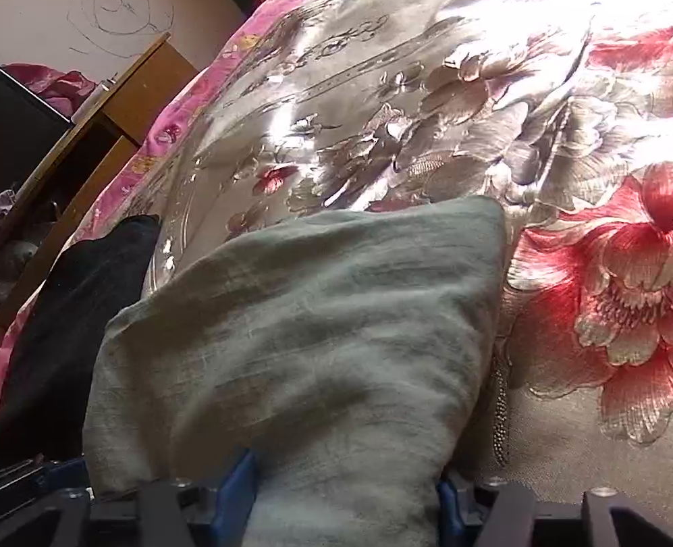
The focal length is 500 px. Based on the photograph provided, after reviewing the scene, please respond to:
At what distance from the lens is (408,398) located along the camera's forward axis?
123 mm

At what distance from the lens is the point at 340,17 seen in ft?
1.889

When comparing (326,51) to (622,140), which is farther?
(326,51)

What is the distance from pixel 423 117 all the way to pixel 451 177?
80 millimetres

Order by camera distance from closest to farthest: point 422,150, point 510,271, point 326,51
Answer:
point 510,271
point 422,150
point 326,51

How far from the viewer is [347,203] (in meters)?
0.287

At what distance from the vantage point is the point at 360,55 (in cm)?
46.2

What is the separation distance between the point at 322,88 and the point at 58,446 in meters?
0.384

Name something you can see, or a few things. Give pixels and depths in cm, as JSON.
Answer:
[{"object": "wooden cabinet", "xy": [69, 171], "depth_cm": 136.6}]

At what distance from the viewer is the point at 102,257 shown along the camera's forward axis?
461 mm

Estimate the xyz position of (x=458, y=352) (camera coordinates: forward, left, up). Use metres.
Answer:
(0.134, -0.034, -0.021)

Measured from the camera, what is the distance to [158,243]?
1.402ft

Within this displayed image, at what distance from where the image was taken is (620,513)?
70 mm

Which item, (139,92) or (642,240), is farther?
(139,92)

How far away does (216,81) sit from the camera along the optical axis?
0.974 meters

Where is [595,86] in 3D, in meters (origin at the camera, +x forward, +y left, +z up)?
(0.221, -0.131, 0.099)

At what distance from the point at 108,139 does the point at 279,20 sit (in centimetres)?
77.5

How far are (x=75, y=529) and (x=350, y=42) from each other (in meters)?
0.528
